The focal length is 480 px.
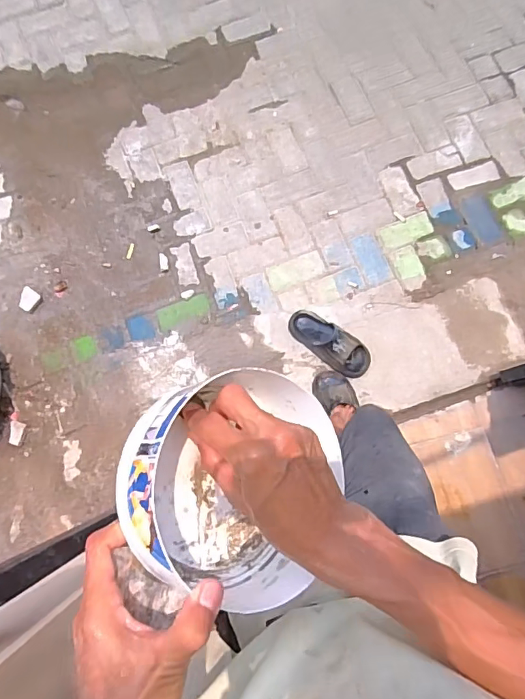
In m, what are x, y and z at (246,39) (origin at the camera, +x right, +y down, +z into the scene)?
(-0.066, -1.277, 1.966)

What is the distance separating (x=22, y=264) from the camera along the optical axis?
1805mm

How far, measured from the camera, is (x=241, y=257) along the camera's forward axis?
174.8 cm

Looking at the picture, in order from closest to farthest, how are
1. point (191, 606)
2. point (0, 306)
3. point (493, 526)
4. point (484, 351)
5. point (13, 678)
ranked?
point (191, 606), point (13, 678), point (493, 526), point (484, 351), point (0, 306)

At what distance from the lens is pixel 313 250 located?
1758mm

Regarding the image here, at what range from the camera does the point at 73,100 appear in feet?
6.263

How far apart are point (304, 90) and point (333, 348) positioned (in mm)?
1072

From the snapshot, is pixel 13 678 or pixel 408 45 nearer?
pixel 13 678

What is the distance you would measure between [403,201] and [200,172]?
77.8cm

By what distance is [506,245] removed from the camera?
171.4 cm

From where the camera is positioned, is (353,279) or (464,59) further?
(464,59)

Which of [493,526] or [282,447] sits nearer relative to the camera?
[282,447]

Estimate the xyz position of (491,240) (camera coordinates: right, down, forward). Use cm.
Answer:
(83.0, -39.3, 172.6)

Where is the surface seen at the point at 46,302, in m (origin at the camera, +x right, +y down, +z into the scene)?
(-0.803, -0.176, 1.770)

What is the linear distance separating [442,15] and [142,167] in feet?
4.458

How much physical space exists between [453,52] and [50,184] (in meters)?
1.680

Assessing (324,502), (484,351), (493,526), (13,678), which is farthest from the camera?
(484,351)

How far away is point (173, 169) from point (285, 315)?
726 mm

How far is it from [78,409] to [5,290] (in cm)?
54.9

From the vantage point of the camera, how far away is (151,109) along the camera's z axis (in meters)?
1.902

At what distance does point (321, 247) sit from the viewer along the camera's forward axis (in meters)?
1.761

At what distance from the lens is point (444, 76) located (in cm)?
188.8

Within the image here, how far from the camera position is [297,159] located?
183.4cm
